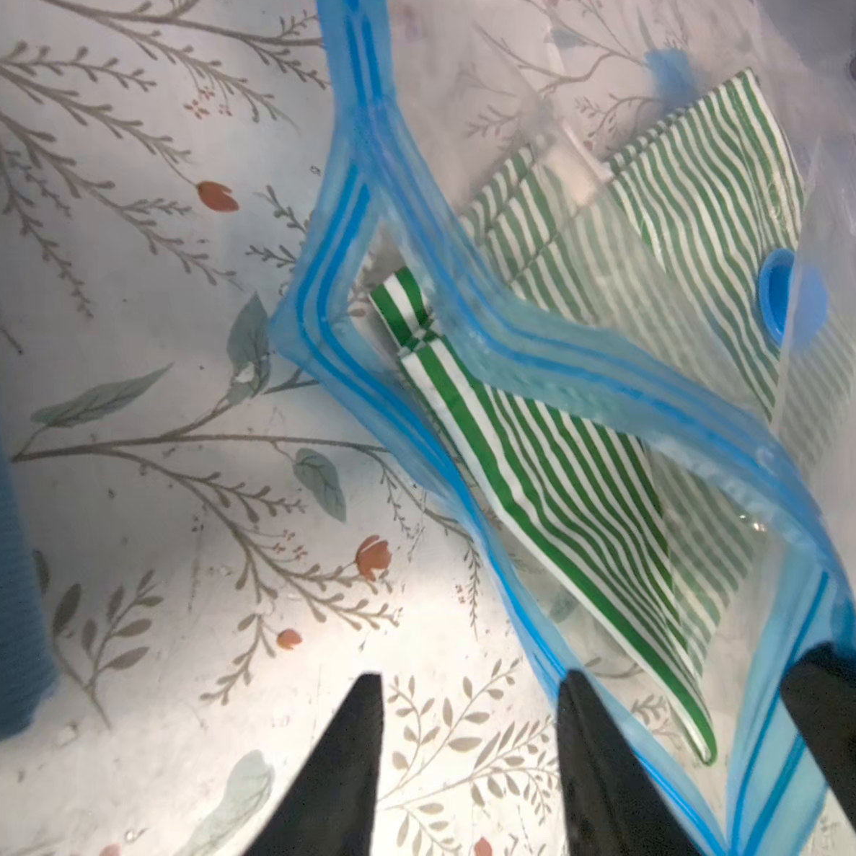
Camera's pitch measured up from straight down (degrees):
30°
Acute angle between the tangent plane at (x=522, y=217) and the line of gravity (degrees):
81°
